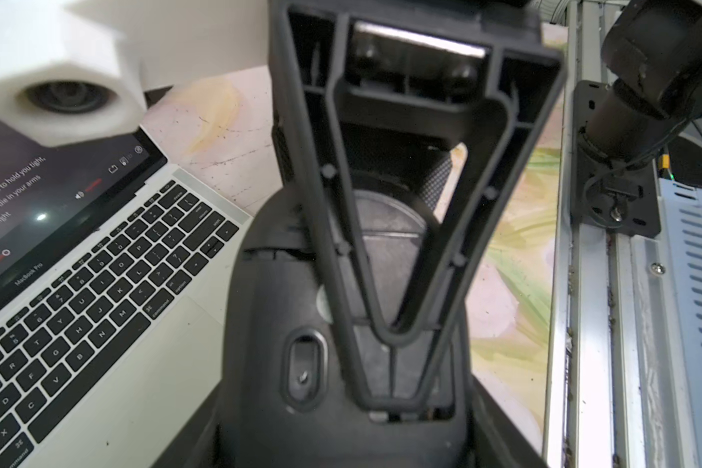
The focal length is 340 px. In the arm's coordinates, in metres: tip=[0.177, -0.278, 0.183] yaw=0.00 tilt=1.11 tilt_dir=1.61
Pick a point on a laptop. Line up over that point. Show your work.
Laptop: pixel (53, 261)
Where the gripper would land: (346, 394)
Offset right in the picture ≈ -0.277 m
Offset up in the picture ≈ 0.129 m
Picture right, in the arm's axes = (cos(yaw), sin(yaw)) = (cos(0.00), sin(0.00)) = (1.000, 0.000)
Picture up, in the arm's axes = (-sin(yaw), cos(yaw)) = (0.000, 1.000)
Move = offset right × picture right + offset up × picture up = -0.277 × (1.000, 0.000) + 0.129 × (0.000, 1.000) = (-0.277, 0.129) m
Target = tip + move = (0.177, -0.278) + (-0.277, 0.129) = (-0.100, -0.149) m
Distance to move = √((-0.277)² + 0.129²) = 0.306 m
Lined up already (within 0.02 m)? 0.306 ≥ 0.02, so no
